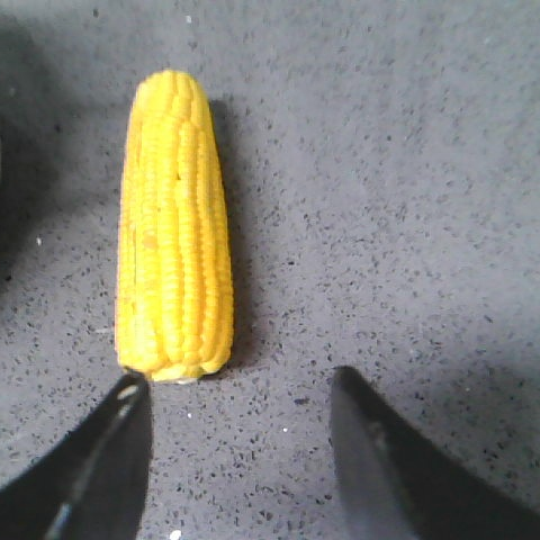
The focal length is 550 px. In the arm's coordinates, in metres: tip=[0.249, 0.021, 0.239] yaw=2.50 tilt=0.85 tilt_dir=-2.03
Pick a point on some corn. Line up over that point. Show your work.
Corn: at (174, 298)
Where the gripper would land: (305, 469)
Gap right in the picture: about -0.042 m
Gap up in the picture: about 0.062 m
Picture right, in the arm's axes = (cos(yaw), sin(yaw)) = (cos(2.50), sin(2.50)) = (-0.801, 0.598)
Picture up, in the arm's axes = (-sin(yaw), cos(yaw)) = (-0.598, -0.801)
Move = gap right * picture right + gap up * picture up = -0.042 * (-0.801, 0.598) + 0.062 * (-0.598, -0.801) = (-0.003, -0.075) m
Goal = tip + move = (0.249, 0.021) + (-0.003, -0.075) = (0.246, -0.054) m
Distance to move = sqrt((-0.003)^2 + (-0.075)^2) = 0.075 m
Lined up before moving (within 0.02 m)? 0.075 >= 0.02, so no
